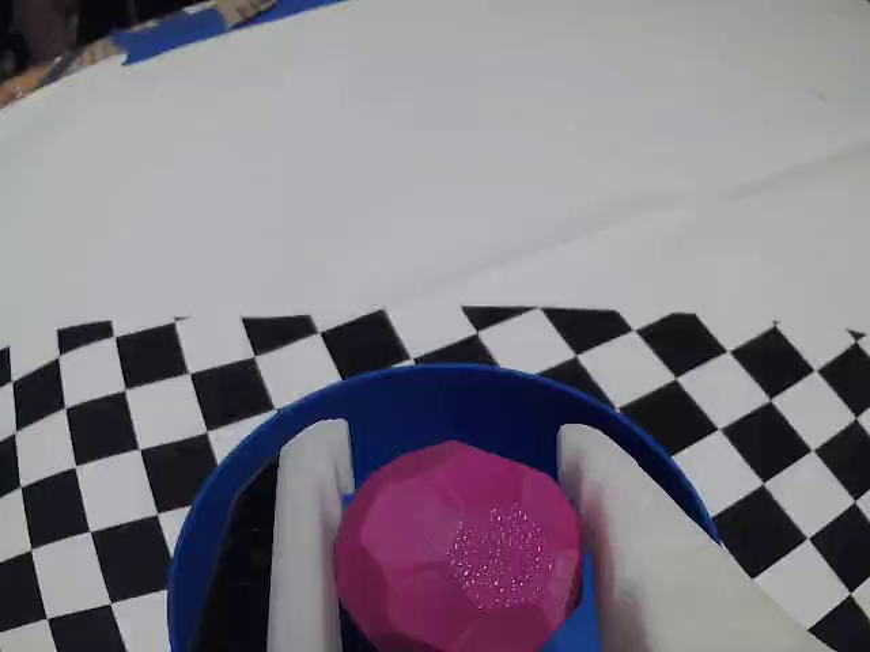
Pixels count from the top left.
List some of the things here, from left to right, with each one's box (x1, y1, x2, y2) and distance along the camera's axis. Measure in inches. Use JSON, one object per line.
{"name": "black and white checkerboard", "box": [0, 307, 870, 652], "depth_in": 6.9}
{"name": "blue tape", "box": [113, 0, 340, 65], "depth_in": 13.5}
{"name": "blue bowl", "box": [169, 364, 718, 652], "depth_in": 6.2}

